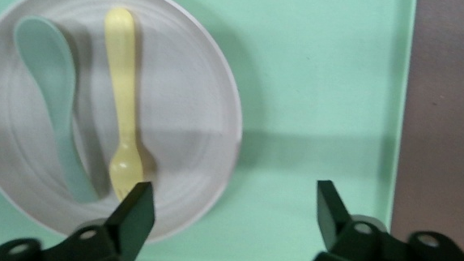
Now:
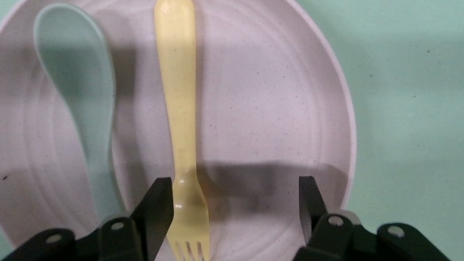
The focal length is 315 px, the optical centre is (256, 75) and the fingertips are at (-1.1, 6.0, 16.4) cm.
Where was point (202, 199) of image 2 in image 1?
[139, 160]
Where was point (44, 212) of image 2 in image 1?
[22, 165]
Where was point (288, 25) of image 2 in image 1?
[200, 38]
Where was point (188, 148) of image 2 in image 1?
[129, 123]
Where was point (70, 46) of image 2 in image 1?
[41, 47]
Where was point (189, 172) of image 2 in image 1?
[130, 139]
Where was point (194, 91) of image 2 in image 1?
[133, 82]
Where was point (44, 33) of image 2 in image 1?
[21, 37]
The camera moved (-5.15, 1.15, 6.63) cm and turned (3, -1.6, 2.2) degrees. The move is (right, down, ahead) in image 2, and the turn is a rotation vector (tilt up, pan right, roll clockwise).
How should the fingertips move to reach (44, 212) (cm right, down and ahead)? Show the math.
In image 1: (22, 165)
Lens distortion: small
With the camera's turn undone = (22, 165) rotated by (-3, 1.6, -2.2) degrees = (35, 190)
Parallax in y = 190 - 212 = -22 px
Pixels from centre = 190 - 75 = 115 px
Depth = (focal length × move down - pixels from centre × move ahead) / parallax = (315 × 1.15 - 115 × 6.63) / (-22) = (362.25 - 762.45) / (-22) = -400.2 / (-22) = 18.2 cm
Right of the camera ≈ -12.4 cm
Down from the camera ≈ 8.0 cm
Offset = (right, down, depth) - fingertips = (-12.4, 8.0, 18.2) - (-1.1, 6.0, 16.4) = (-11.3, 2.0, 1.8) cm
Would closing now pinch that exact spot? no
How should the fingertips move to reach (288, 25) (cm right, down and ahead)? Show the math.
In image 1: (200, 38)
Lens distortion: small
With the camera's turn undone = (200, 38) rotated by (-3, 1.6, -2.2) degrees = (208, 57)
Parallax in x = 208 - 288 = -80 px
Pixels from centre = 208 - 256 = -48 px
Depth = (focal length × move right - pixels from centre × move ahead) / parallax = (315 × (-5.15) - (-48) × 6.63) / (-80) = (-1622.25 - (-318.24)) / (-80) = -1304.01 / (-80) = 16.3 cm
Right of the camera = (x - centre x) × depth / focal length = (288 - 256) × 16.3 / 315 = 1.7 cm
Down from the camera = (y - centre y) × depth / focal length = (25 - 75) × 16.3 / 315 = -2.6 cm
Offset = (right, down, depth) - fingertips = (1.7, -2.6, 16.3) - (-1.1, 6.0, 16.4) = (2.8, -8.6, -0.1) cm
Would closing now pinch that exact spot? no
